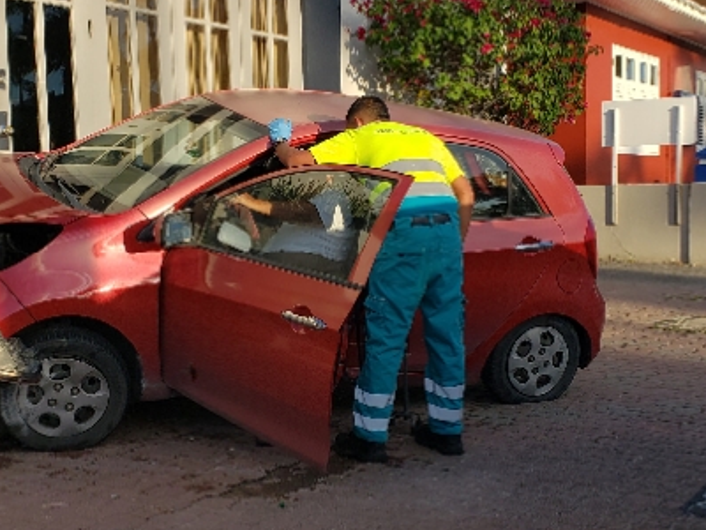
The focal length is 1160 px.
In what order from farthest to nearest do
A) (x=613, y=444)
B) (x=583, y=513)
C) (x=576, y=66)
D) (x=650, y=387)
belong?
(x=576, y=66), (x=650, y=387), (x=613, y=444), (x=583, y=513)

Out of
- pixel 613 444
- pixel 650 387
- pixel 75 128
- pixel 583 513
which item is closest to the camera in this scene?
pixel 583 513

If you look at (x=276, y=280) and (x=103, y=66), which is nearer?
(x=276, y=280)

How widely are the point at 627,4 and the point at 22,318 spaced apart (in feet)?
46.6

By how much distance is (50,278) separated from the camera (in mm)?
5353

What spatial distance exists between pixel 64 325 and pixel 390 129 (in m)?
1.81

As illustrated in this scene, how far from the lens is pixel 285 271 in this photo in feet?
17.0

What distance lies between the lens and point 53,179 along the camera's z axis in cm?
618

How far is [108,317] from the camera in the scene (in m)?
5.50

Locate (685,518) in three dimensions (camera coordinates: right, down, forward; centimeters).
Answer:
(137, 105, 487)

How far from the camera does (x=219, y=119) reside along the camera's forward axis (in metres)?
6.46

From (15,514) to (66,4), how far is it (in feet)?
16.8

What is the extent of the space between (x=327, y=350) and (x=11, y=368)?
1442 millimetres

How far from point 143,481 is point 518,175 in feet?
9.04

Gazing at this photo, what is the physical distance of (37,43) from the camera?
8.56 metres

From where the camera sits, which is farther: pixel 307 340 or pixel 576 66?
pixel 576 66

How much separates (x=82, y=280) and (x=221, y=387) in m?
0.83

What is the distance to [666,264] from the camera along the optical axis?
47.4 feet

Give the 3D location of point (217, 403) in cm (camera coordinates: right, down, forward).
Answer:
(-64, 65, 546)

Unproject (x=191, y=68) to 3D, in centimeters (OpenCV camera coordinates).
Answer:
(-141, -172, 1010)

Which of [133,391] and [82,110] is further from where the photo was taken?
[82,110]

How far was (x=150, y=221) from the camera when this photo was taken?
562cm

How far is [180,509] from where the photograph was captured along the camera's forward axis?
16.0 ft
